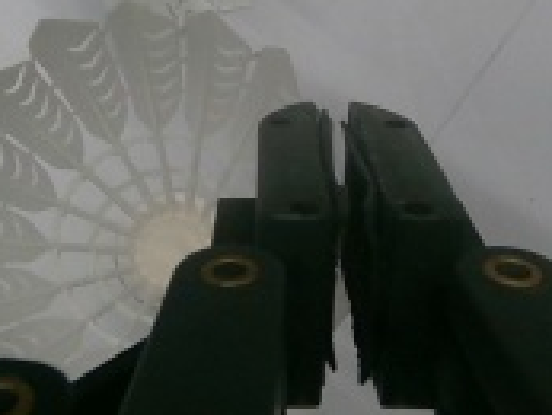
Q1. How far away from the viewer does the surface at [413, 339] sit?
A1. Roughly 8.2 centimeters.

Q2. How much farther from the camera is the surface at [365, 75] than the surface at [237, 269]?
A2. Roughly 10.7 centimeters.

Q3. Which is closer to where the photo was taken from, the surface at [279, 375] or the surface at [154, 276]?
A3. The surface at [279, 375].

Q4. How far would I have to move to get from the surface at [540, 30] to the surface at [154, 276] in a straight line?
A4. Roughly 12.0 centimeters.

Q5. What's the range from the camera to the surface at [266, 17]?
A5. Roughly 19.1 centimeters.

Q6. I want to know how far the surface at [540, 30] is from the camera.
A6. Roughly 18.3 centimeters.

